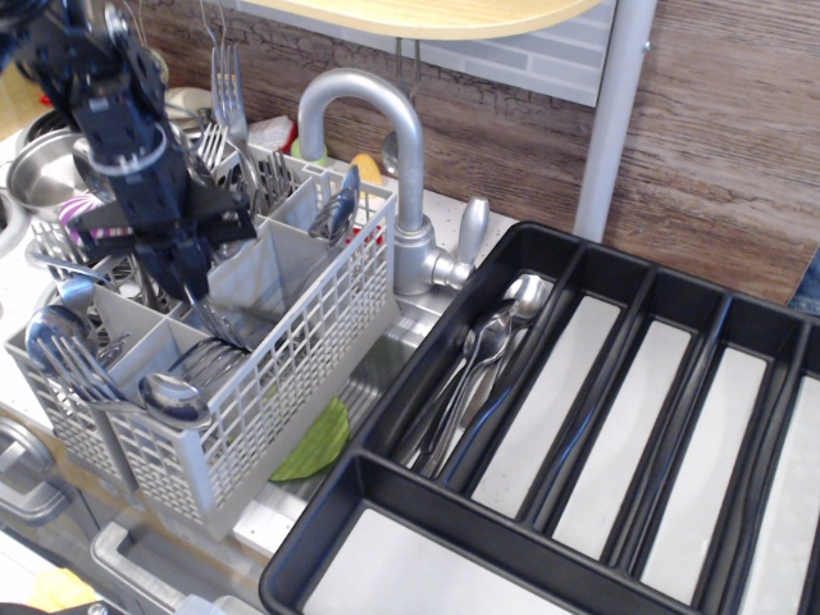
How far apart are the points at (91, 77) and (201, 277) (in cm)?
12.8
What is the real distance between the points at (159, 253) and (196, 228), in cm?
2.7
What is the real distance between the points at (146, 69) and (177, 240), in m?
0.100
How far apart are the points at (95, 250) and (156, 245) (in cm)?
3.7
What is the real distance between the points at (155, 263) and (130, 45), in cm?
13.3
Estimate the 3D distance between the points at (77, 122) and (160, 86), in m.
0.046
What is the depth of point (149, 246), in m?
0.444
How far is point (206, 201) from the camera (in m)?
0.437
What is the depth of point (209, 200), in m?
0.438
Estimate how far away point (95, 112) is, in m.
0.374
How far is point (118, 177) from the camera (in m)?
0.394
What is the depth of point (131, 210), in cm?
42.3
